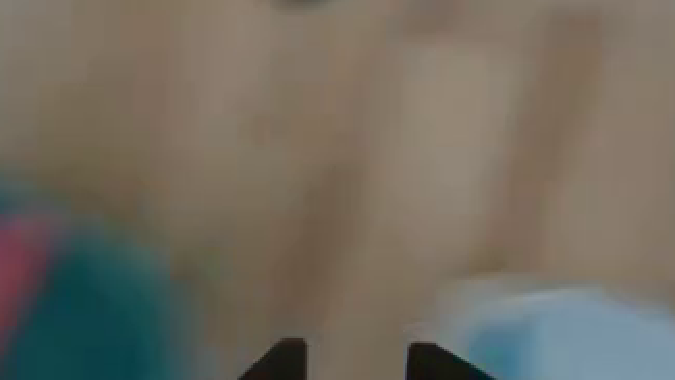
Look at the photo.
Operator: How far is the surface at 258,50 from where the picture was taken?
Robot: 0.244 meters
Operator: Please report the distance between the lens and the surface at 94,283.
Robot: 0.244 meters
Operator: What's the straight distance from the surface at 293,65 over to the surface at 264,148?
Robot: 0.031 meters
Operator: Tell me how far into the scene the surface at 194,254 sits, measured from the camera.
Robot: 0.246 meters
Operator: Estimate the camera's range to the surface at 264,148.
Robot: 0.246 meters
